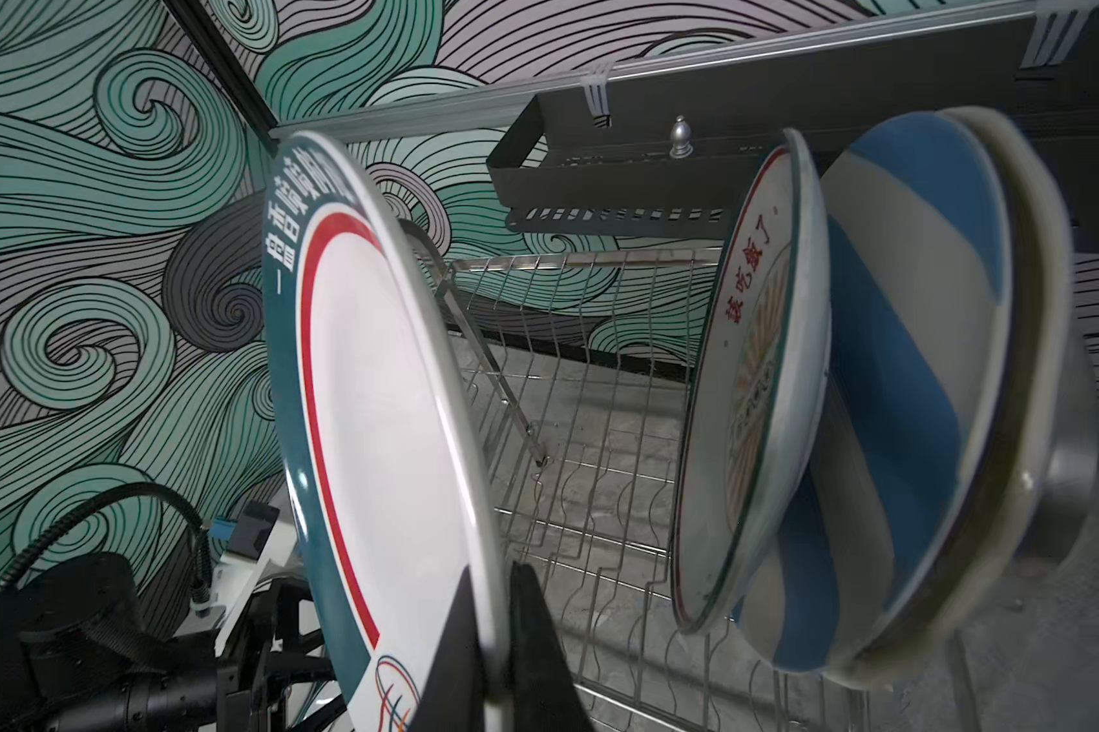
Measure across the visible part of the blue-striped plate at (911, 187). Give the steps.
Physical span ≈ 15.4 cm
Edges: (834, 660), (944, 116)
Span in pixels = sqrt((944 - 834)^2 + (660 - 116)^2) = 555 px
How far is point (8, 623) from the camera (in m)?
0.25
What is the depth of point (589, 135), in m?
0.43
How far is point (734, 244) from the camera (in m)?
0.26
